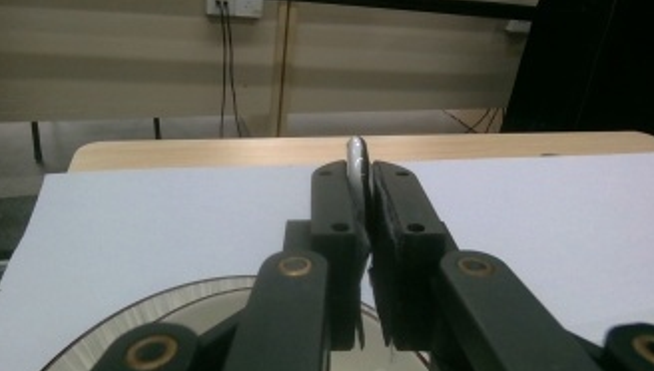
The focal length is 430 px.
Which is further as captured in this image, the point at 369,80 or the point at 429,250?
the point at 369,80

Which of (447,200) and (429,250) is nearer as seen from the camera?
(429,250)

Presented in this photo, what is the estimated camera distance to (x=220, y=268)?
27.7 centimetres

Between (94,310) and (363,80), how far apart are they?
1425mm

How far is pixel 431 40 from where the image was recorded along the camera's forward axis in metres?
1.56

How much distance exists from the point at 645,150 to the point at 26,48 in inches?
56.02

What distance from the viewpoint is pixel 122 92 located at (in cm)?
129.6

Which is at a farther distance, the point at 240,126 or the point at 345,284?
the point at 240,126

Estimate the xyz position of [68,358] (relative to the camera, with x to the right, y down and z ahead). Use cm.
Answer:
(-10.7, 7.1, 17.9)

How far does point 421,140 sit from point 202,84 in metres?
1.01

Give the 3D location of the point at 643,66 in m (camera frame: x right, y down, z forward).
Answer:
(0.911, -0.343, 1.244)

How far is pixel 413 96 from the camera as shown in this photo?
1666 mm

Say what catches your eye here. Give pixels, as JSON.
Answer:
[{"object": "spoon", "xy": [355, 156]}]

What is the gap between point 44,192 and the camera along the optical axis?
0.32 meters

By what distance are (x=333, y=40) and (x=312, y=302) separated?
148.2 cm

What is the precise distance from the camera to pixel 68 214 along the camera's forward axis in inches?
11.94

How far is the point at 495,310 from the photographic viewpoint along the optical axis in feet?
0.20

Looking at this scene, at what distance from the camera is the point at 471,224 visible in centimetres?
35.6
